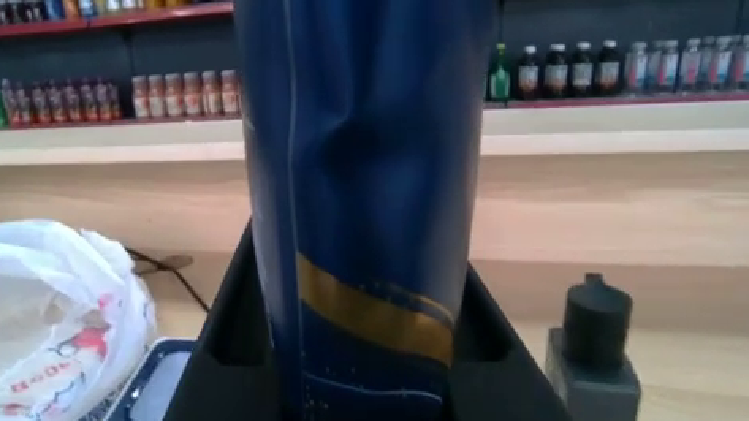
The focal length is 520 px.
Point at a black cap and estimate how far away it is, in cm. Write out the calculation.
Location: (599, 304)
Endpoints: (564, 316), (628, 326)
Span in the image = √((628 − 564)² + (326 − 316)²) = 65 px
Real span ≈ 3.3 cm
Distance from the camera = focal length × real span / span in the image = 520 × 3.3 / 65 = 26.4 cm
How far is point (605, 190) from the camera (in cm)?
56.2
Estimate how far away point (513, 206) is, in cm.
60.2
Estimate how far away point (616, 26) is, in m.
1.76
